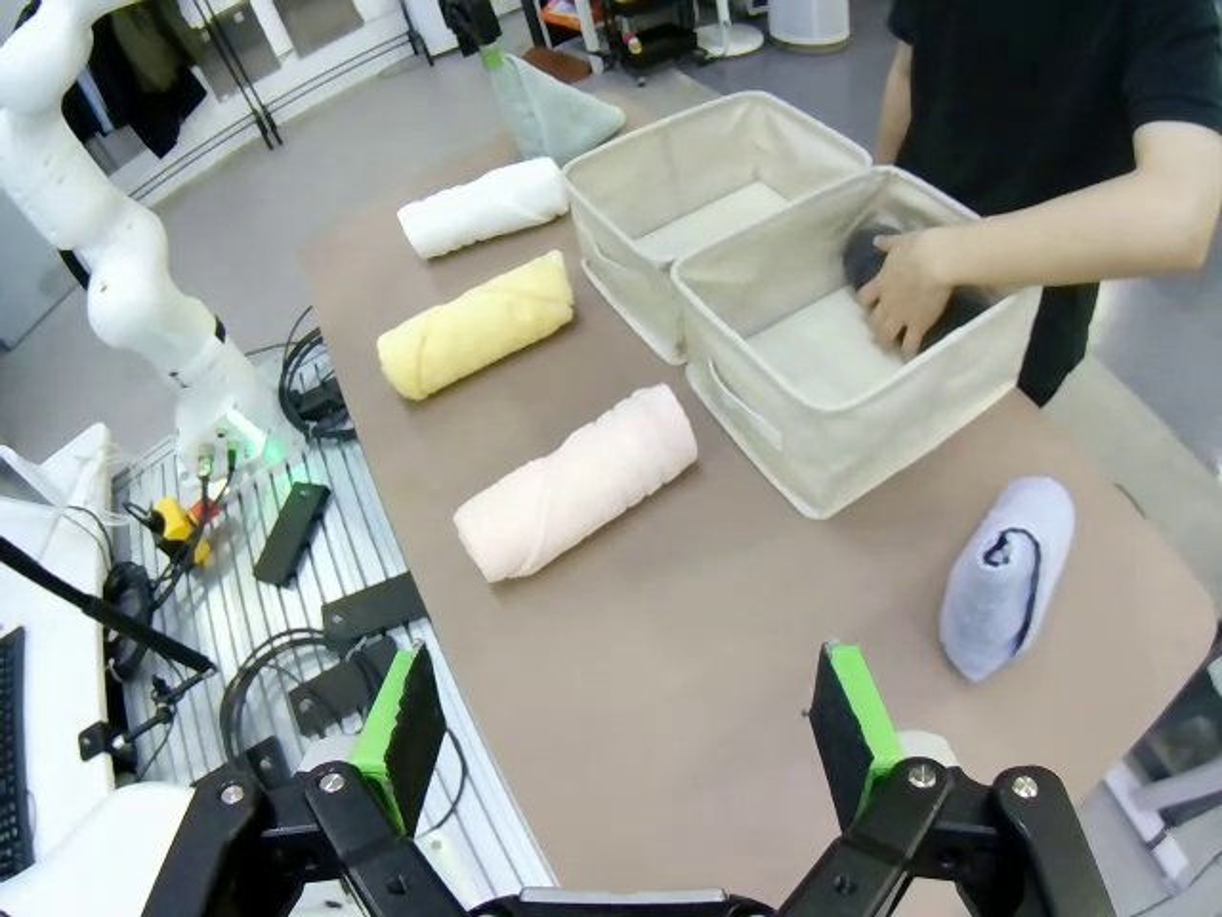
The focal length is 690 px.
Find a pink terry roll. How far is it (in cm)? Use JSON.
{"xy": [554, 501], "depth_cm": 56.6}
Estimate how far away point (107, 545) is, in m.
0.888
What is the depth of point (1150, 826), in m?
1.007
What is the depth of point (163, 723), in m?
0.686
